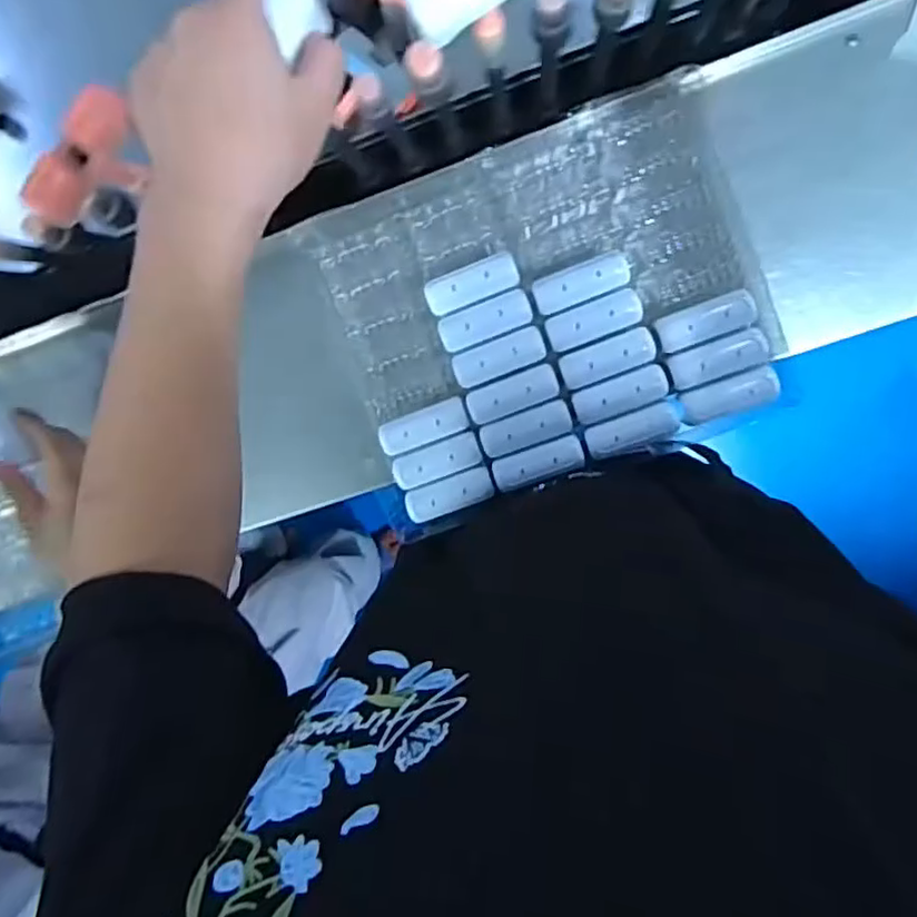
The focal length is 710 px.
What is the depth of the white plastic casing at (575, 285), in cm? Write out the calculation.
Endpoints: (535, 303), (630, 265)
Physical size ≈ 8.1 cm
Size in pixels = √((630 - 535)² + (303 - 265)²) = 102 px
Depth = focal length · physical size / size in pixels = 710 · 8.1 / 102 = 56.4 cm
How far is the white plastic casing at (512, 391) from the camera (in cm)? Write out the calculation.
Endpoints: (468, 412), (556, 377)
Physical size ≈ 7.8 cm
Size in pixels = √((556 - 468)² + (412 - 377)²) = 95 px
Depth = focal length · physical size / size in pixels = 710 · 7.8 / 95 = 58.3 cm
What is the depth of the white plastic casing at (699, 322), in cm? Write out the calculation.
Endpoints: (658, 338), (756, 305)
Physical size ≈ 8.1 cm
Size in pixels = √((756 - 658)² + (338 - 305)²) = 103 px
Depth = focal length · physical size / size in pixels = 710 · 8.1 / 103 = 55.8 cm
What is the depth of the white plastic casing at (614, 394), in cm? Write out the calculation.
Endpoints: (575, 413), (667, 379)
Physical size ≈ 8.0 cm
Size in pixels = √((667 - 575)² + (413 - 379)²) = 98 px
Depth = focal length · physical size / size in pixels = 710 · 8.0 / 98 = 58.0 cm
